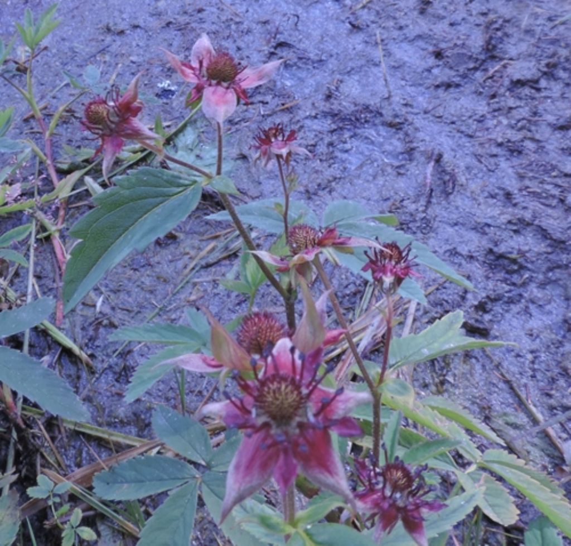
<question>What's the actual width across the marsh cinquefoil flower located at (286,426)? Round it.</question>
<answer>4 centimetres</answer>
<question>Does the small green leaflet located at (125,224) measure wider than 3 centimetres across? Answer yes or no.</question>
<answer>No</answer>
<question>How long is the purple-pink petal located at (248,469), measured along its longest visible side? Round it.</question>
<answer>About 2 centimetres, I think.</answer>
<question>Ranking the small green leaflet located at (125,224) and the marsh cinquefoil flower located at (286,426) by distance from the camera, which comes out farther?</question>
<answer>The small green leaflet is farther.</answer>
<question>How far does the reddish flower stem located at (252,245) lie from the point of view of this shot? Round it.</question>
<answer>24 centimetres from the camera.</answer>
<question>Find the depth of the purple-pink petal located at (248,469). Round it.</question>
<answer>Looks like 17 centimetres.</answer>
